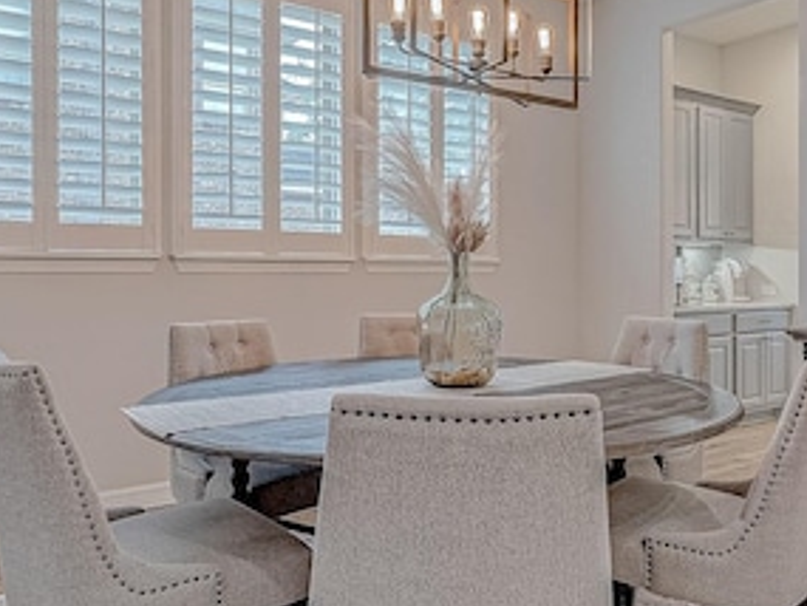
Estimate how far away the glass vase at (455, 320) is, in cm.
212.9
